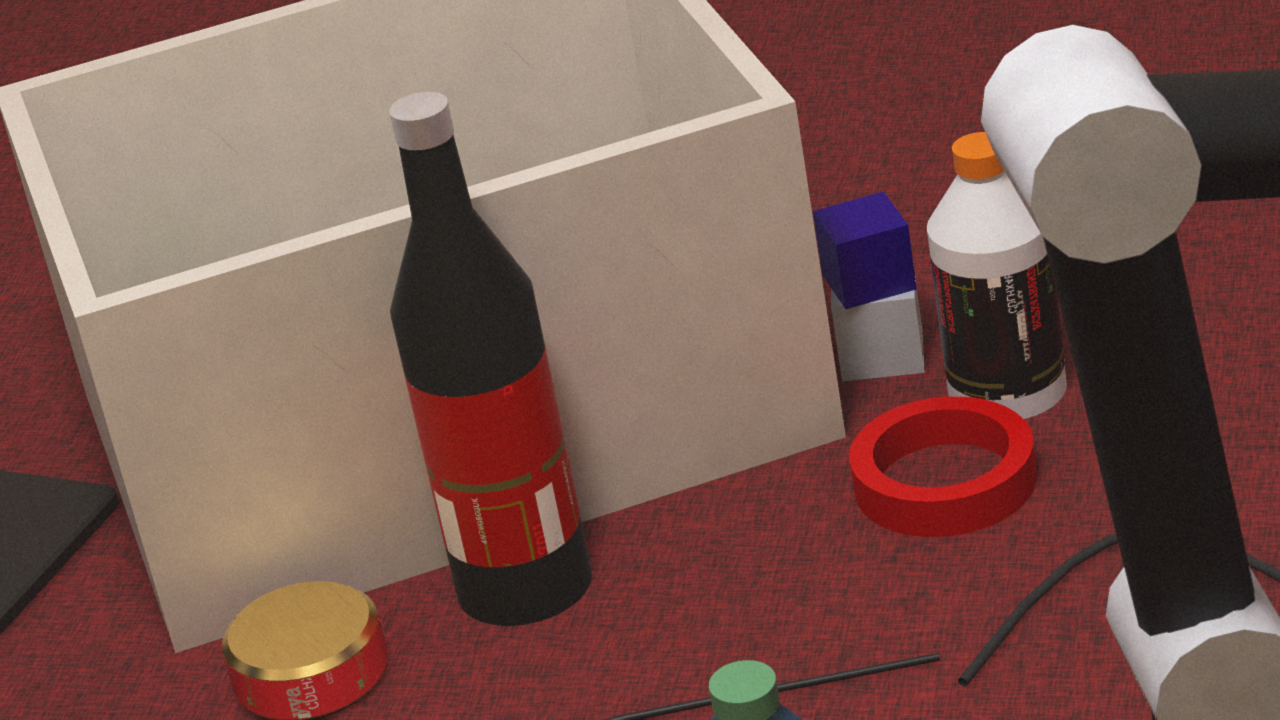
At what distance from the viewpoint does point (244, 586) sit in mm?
1742

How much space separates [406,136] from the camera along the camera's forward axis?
1587mm

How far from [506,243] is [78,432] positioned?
40.1 cm

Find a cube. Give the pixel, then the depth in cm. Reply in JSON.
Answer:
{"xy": [865, 250], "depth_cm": 182.4}

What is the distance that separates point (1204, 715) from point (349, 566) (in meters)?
0.615

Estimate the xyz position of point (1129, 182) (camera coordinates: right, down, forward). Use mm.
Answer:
(178, -64, 1148)

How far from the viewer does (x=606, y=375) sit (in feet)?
5.744

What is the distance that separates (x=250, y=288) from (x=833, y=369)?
0.346 meters

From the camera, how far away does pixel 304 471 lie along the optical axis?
1.719m

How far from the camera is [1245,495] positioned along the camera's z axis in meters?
1.713

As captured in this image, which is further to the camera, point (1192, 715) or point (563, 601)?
point (563, 601)

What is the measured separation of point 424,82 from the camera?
1953 millimetres

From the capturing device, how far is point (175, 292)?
164.4 cm

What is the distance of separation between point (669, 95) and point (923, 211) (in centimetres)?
20.0

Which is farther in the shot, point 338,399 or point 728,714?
point 338,399

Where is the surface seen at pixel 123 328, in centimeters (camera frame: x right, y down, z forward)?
(-26.8, -1.6, 164.4)

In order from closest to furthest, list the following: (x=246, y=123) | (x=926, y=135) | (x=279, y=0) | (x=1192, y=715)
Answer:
1. (x=1192, y=715)
2. (x=246, y=123)
3. (x=926, y=135)
4. (x=279, y=0)

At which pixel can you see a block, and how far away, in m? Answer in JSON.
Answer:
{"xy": [879, 337], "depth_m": 1.854}

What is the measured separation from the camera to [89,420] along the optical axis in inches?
77.61
